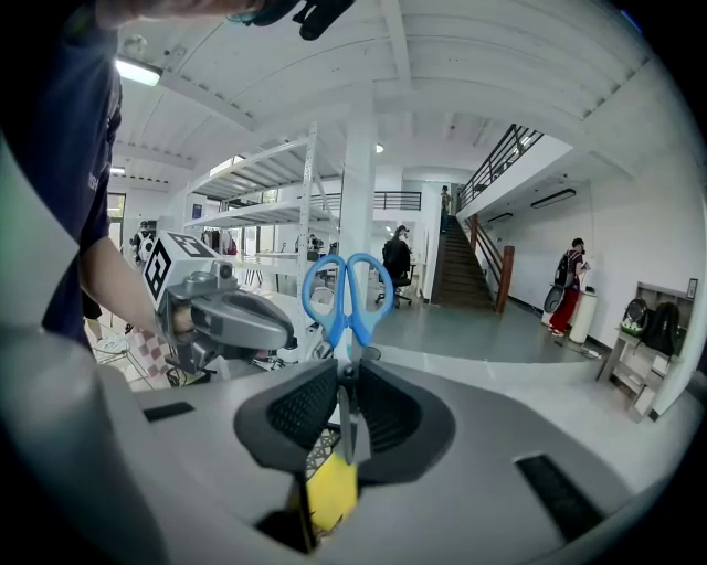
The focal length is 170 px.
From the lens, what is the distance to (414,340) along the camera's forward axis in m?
1.68

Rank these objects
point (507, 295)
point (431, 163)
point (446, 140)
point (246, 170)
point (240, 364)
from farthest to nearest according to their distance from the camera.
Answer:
point (431, 163)
point (446, 140)
point (507, 295)
point (240, 364)
point (246, 170)

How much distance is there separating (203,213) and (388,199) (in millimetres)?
6903

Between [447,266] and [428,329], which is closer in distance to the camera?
[428,329]

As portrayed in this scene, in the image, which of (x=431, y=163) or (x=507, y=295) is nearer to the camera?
(x=507, y=295)

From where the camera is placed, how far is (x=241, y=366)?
1.32 m

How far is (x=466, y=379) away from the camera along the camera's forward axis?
1098 mm

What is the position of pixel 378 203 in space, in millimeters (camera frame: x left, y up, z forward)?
(-1122, 3262, 6804)

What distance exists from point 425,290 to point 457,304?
68.2cm

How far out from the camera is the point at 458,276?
3410mm

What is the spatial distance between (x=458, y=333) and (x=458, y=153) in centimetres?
675.2

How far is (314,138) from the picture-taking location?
2.697 ft

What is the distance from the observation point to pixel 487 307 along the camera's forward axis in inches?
105.98

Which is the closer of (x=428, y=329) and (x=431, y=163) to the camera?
(x=428, y=329)

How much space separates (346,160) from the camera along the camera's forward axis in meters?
1.25

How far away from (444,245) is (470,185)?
12.846ft

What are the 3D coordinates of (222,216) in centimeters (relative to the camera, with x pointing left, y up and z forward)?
(113.1, 54.0, 118.5)

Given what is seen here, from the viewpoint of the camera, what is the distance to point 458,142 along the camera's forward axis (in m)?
4.36

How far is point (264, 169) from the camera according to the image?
3.934ft

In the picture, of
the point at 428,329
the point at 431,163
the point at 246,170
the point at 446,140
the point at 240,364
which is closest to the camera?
the point at 246,170

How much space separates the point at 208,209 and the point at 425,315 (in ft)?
21.67

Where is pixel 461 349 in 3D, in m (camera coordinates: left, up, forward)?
(-1.122, -0.730, 1.464)

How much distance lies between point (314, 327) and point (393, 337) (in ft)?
2.88
